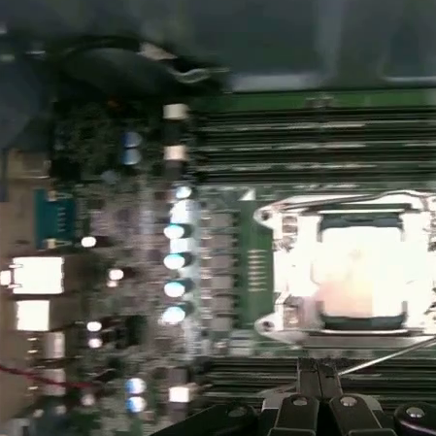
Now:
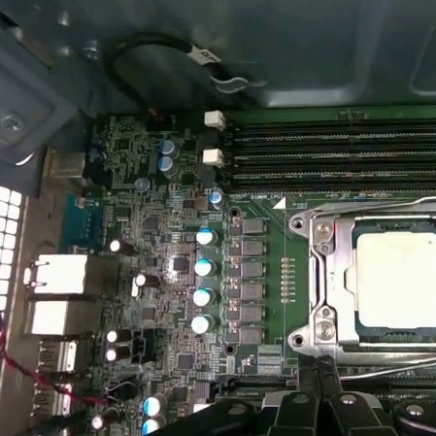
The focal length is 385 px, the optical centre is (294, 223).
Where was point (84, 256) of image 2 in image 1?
[59, 258]
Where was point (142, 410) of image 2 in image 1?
[127, 387]
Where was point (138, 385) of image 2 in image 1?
[123, 367]
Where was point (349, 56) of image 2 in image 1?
[311, 50]
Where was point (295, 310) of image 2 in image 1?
[264, 298]
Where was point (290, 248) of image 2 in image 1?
[258, 240]
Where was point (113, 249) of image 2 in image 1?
[87, 245]
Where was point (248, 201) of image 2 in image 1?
[217, 193]
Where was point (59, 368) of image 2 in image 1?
[48, 355]
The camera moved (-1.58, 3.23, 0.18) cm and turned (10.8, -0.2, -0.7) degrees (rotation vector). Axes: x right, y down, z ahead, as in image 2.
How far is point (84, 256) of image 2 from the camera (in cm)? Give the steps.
Match in image 1: (59, 258)
Lens distortion: small
Corrected for the turn = (59, 258) rotated by (-10.8, 0.2, 0.7) degrees = (52, 330)
Parallax in y = 330 - 256 = 74 px
Pixels from centre = 330 - 223 = 107 px
Depth = (focal length * move down - pixels from centre * move ahead) / parallax = (385 * 3.23 - 107 * 0.18) / 74 = (1243.55 - 19.26) / 74 = 1224.29 / 74 = 16.5 cm
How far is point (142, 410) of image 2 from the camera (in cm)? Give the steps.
Match in image 1: (127, 387)
Lens distortion: small
Corrected for the turn = (127, 387) rotated by (-10.8, 0.2, 0.7) degrees = (108, 479)
Parallax in y = 479 - 410 = 69 px
Pixels from centre = 479 - 223 = 256 px
Depth = (focal length * move down - pixels from centre * move ahead) / parallax = (385 * 3.23 - 256 * 0.18) / 69 = (1243.55 - 46.08) / 69 = 1197.47 / 69 = 17.4 cm
